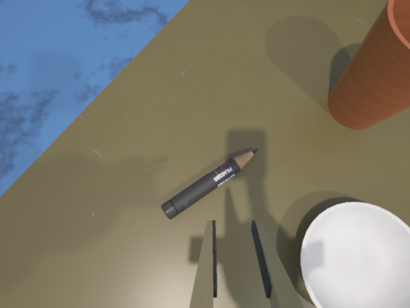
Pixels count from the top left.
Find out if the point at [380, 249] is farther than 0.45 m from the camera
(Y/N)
N
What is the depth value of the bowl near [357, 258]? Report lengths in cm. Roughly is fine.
around 20 cm
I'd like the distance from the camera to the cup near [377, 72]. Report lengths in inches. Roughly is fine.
around 7 in
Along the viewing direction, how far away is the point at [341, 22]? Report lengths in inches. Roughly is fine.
around 11 in
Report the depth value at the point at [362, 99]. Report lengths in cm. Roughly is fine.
around 20 cm
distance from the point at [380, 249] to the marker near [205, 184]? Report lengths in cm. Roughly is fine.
around 15 cm
